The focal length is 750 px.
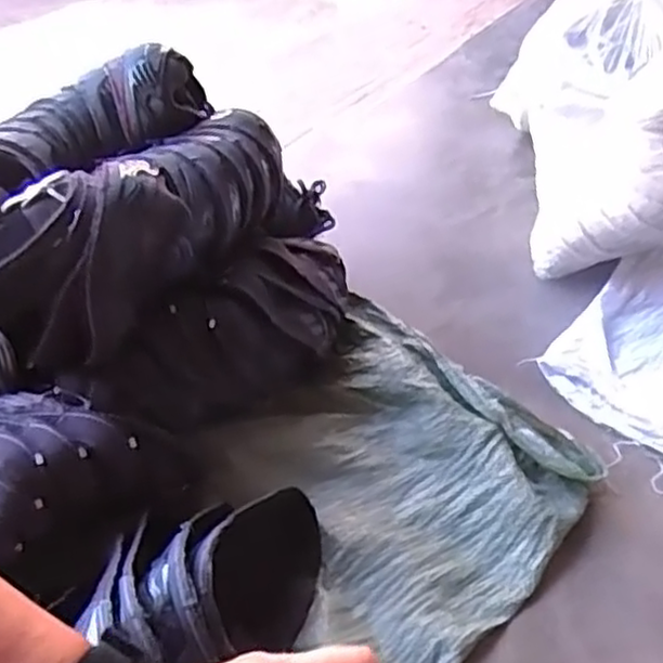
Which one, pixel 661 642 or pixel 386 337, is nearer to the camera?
pixel 661 642

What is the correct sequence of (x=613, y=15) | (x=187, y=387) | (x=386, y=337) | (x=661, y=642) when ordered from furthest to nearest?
(x=613, y=15) > (x=386, y=337) > (x=187, y=387) > (x=661, y=642)

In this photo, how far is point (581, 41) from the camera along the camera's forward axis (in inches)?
48.77

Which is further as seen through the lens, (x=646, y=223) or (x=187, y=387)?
(x=646, y=223)

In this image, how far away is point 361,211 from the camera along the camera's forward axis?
138.0cm

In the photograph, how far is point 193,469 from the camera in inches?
33.90

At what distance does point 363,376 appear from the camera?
102.1 centimetres

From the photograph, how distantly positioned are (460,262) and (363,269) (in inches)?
7.56

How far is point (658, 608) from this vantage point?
0.815 metres

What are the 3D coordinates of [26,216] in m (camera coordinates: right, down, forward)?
(-0.350, -0.134, 0.893)

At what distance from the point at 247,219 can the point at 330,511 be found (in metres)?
0.373

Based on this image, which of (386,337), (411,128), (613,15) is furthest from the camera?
(411,128)

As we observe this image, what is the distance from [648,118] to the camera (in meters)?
1.107

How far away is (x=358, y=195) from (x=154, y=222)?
0.647 m

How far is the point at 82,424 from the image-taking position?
777 millimetres

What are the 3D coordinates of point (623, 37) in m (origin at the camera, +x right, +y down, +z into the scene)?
(0.484, -0.487, 1.200)

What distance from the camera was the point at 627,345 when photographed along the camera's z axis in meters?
1.120

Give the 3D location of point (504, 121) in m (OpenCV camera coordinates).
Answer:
(0.386, -0.466, 1.631)

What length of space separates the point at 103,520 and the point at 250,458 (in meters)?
0.197

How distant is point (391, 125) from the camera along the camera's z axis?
5.467 ft

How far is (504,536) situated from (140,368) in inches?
18.01

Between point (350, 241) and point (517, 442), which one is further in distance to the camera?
point (350, 241)

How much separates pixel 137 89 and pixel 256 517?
540mm
